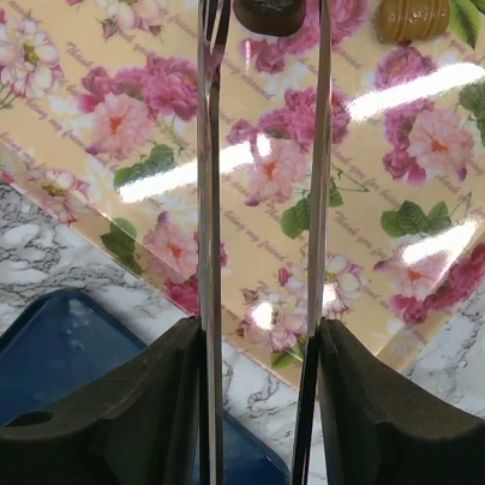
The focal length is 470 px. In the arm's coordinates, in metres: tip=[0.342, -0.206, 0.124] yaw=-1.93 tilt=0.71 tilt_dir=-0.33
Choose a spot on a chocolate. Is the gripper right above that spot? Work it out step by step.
Chocolate: at (269, 6)
Where the gripper would land: (275, 273)
Error right in the image ~ -0.001 m
Error up in the image ~ 0.123 m
Image right, in the arm's axes = (cos(yaw), sin(yaw)) = (cos(-1.93), sin(-1.93)) = (-0.352, -0.936)
Image up, in the arm's axes = (-sin(yaw), cos(yaw)) = (0.936, -0.352)
Move = error right * image right + error up * image up = -0.001 * (-0.352, -0.936) + 0.123 * (0.936, -0.352) = (0.115, -0.042) m
Target = tip + move = (0.342, -0.206) + (0.115, -0.042) = (0.457, -0.248) m
Length of the move = sqrt(0.115**2 + (-0.042)**2) = 0.122 m
Lined up (within 0.02 m)? 0.122 >= 0.02, so no
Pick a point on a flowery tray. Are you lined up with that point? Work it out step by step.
Flowery tray: at (58, 78)
Where the gripper would land: (275, 273)
Error right in the image ~ -0.109 m
Error up in the image ~ 0.099 m
Image right, in the arm's axes = (cos(yaw), sin(yaw)) = (cos(-1.93), sin(-1.93)) = (-0.352, -0.936)
Image up, in the arm's axes = (-sin(yaw), cos(yaw)) = (0.936, -0.352)
Move = error right * image right + error up * image up = -0.109 * (-0.352, -0.936) + 0.099 * (0.936, -0.352) = (0.131, 0.067) m
Target = tip + move = (0.342, -0.206) + (0.131, 0.067) = (0.473, -0.139) m
Length of the move = sqrt(0.131**2 + 0.067**2) = 0.147 m
Lined up (within 0.02 m)? 0.147 >= 0.02, so no
